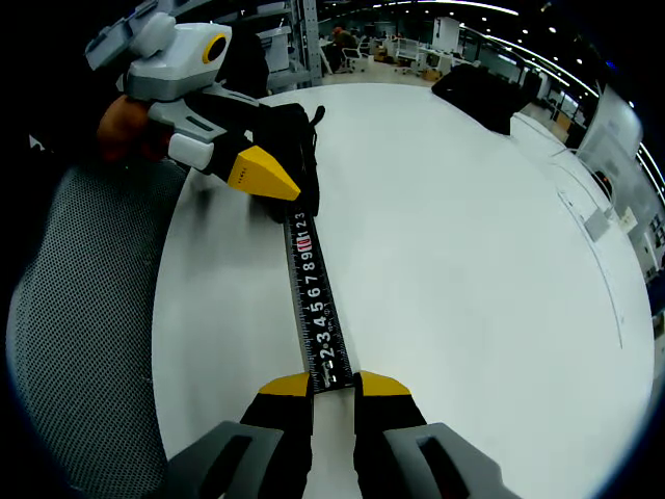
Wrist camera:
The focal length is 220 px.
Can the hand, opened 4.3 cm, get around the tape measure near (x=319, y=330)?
yes

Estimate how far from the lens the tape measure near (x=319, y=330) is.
11.6 cm

